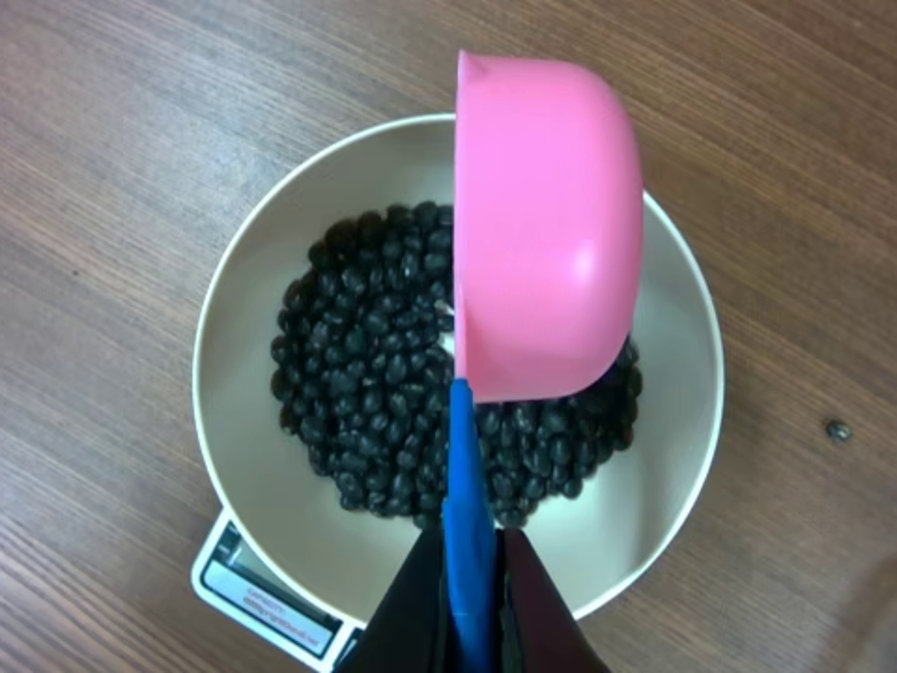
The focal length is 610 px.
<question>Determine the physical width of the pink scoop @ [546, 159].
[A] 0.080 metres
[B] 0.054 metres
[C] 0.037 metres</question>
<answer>C</answer>
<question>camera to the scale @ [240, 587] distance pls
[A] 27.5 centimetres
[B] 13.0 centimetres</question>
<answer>A</answer>
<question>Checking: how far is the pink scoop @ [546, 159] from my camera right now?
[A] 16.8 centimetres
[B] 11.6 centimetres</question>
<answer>B</answer>
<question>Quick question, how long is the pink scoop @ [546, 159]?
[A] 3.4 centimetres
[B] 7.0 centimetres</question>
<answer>B</answer>
